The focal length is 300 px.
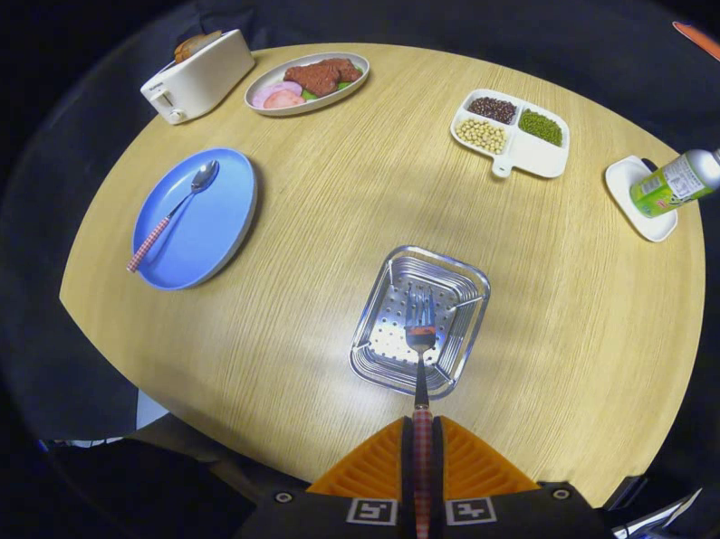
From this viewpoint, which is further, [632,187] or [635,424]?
[632,187]

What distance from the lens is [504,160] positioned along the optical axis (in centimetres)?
28.9

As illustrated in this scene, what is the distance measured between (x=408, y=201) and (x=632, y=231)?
0.961 feet

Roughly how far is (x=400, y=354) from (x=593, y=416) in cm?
23.6

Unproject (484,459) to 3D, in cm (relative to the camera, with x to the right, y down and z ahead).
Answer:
(4.1, 7.9, 7.9)

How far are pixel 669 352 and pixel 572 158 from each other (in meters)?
0.331

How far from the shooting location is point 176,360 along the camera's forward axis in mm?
302

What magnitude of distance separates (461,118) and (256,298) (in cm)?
34.0

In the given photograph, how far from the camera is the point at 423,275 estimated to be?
26.9cm

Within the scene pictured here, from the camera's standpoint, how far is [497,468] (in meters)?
0.071

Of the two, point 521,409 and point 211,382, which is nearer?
point 521,409

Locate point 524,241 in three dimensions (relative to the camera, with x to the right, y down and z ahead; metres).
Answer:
(0.168, -0.038, 0.273)

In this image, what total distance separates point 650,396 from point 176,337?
0.600 meters

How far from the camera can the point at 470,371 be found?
0.247m

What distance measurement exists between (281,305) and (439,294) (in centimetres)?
15.8

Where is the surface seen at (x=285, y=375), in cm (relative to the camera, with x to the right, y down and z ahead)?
(-8.0, 11.9, 27.6)

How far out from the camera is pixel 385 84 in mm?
371

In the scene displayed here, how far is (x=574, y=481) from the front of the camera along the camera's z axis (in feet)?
0.608

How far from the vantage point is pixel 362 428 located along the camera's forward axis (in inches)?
9.88

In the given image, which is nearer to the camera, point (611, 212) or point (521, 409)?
point (521, 409)

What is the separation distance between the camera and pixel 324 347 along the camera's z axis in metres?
0.277
